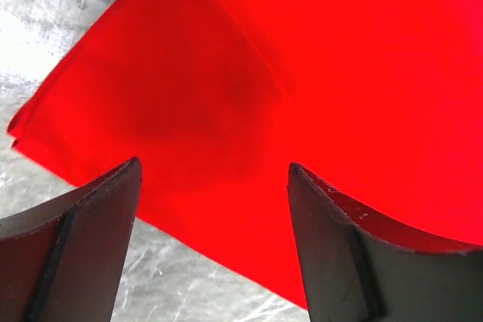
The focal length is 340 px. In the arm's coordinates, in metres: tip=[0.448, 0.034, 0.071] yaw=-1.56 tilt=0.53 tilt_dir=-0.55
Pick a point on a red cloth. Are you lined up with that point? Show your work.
Red cloth: at (332, 46)
Where the gripper would land: (190, 121)
Offset right in the image ≈ 0.085 m
Offset up in the image ≈ 0.039 m
Image right, in the arm's axes = (cos(yaw), sin(yaw)) = (cos(-1.56), sin(-1.56)) = (0.011, -1.000)
Image up, in the arm's axes = (-sin(yaw), cos(yaw)) = (1.000, 0.011)
Move = offset right × image right + offset up × image up = 0.085 × (0.011, -1.000) + 0.039 × (1.000, 0.011) = (0.040, -0.085) m
New position = tip + move = (0.448, 0.034) + (0.040, -0.085) = (0.488, -0.051) m
Length of the move = √(0.040² + (-0.085)²) = 0.094 m
Lined up (within 0.02 m)? 0.094 ≥ 0.02, so no
